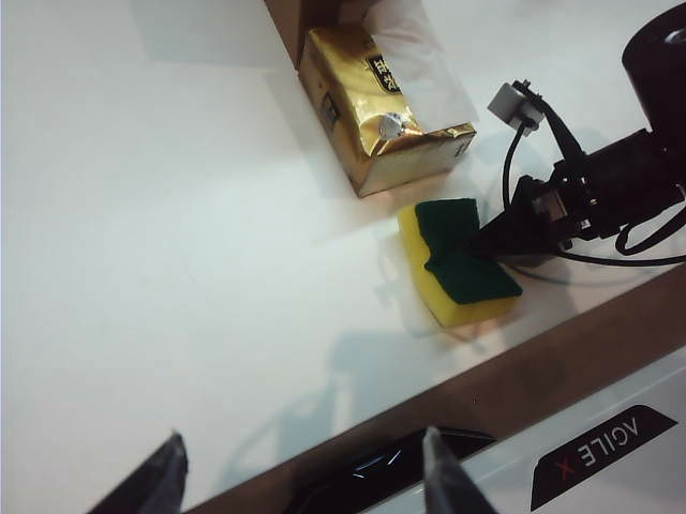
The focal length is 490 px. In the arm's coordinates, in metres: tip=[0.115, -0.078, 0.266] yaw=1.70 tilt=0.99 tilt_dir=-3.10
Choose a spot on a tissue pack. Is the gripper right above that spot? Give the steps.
Tissue pack: pixel (375, 119)
Spot straight below the gripper: (281, 492)
Error right in the picture ≈ 0.048 m
Error up in the picture ≈ 0.260 m
Picture right, in the arm's axes = (cos(yaw), sin(yaw)) = (cos(1.70), sin(1.70)) = (-0.129, 0.992)
Picture up, in the arm's axes = (-sin(yaw), cos(yaw)) = (-0.992, -0.129)
Move = error right × picture right + error up × picture up = 0.048 × (-0.129, 0.992) + 0.260 × (-0.992, -0.129) = (-0.264, 0.014) m
New position = tip + move = (0.115, -0.078) + (-0.264, 0.014) = (-0.149, -0.064) m
Length of the move = √((-0.264)² + 0.014²) = 0.264 m
Lined up (within 0.02 m)? 0.264 ≥ 0.02, so no
